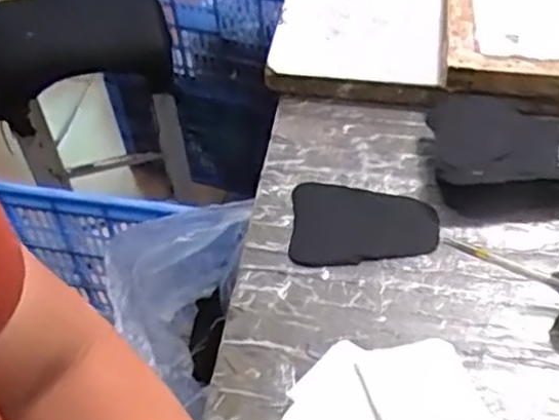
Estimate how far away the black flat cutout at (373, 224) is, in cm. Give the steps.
Opposite edges: (293, 223), (440, 234)
Physical size ~ 14.9 cm
Size in the image = sqrt((440 - 293)**2 + (234 - 223)**2) = 147 px
Focal length ~ 700 px
Depth = focal length * physical size / size in the image = 700 * 14.9 / 147 = 71.0 cm
